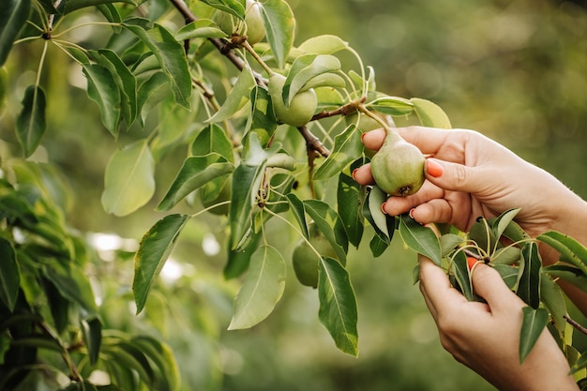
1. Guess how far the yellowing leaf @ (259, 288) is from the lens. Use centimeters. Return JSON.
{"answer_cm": 76.6}
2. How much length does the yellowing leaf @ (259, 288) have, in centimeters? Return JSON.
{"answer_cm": 7.2}
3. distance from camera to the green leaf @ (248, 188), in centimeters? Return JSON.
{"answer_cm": 66.8}
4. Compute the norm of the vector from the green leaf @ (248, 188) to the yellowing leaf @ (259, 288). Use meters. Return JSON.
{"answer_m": 0.127}
